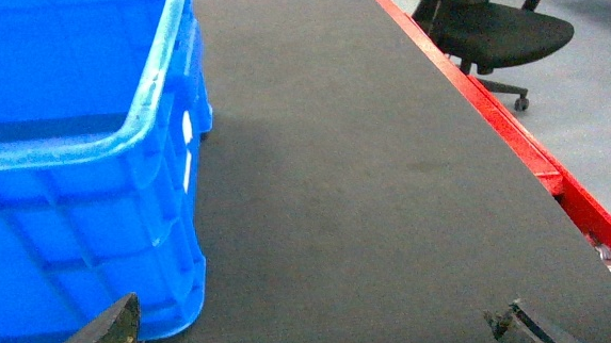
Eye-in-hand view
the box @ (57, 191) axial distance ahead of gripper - 10.1cm.
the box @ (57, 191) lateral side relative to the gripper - Left.
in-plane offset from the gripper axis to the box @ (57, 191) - 11.5cm to the left; 2.4cm down.
